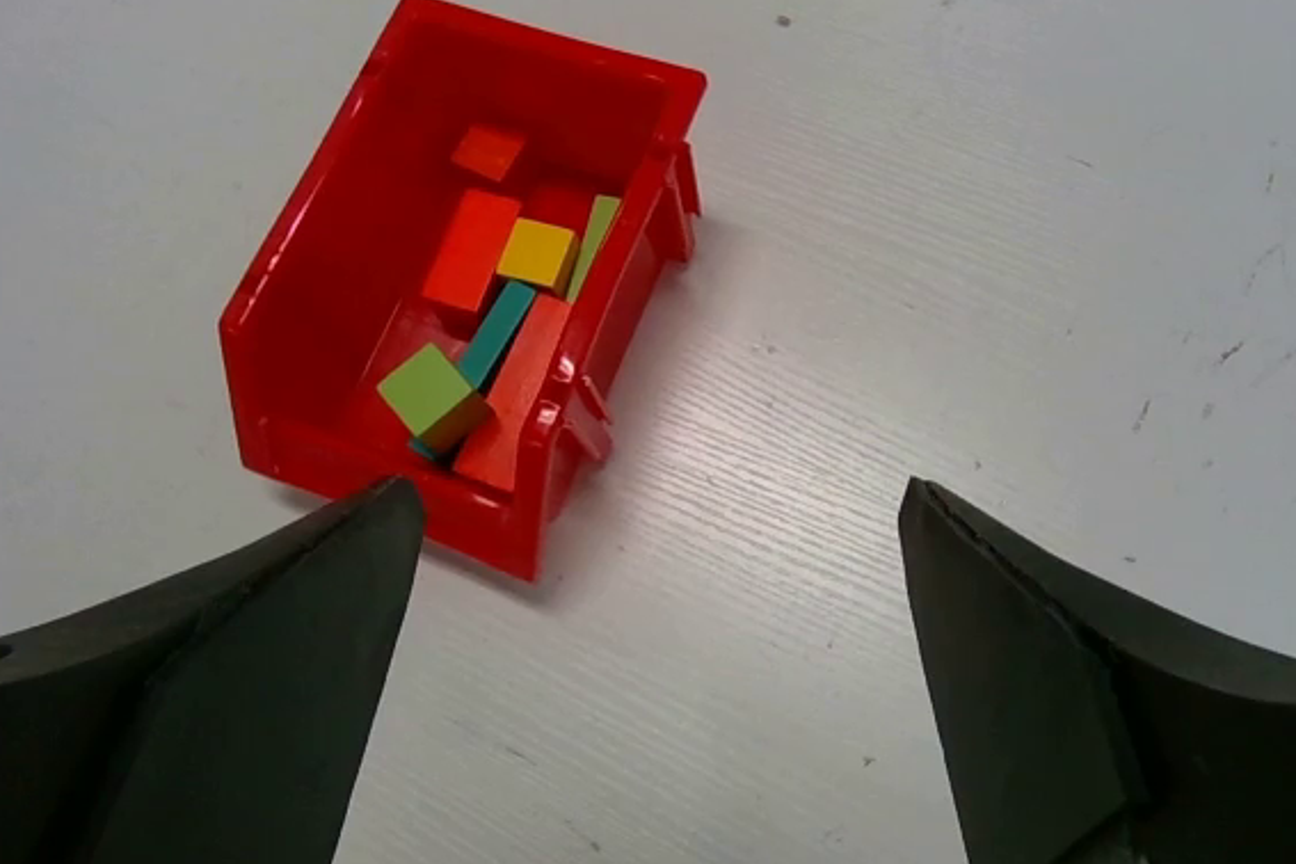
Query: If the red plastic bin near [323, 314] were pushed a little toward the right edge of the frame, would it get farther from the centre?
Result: no
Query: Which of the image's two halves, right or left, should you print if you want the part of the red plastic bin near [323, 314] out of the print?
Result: right
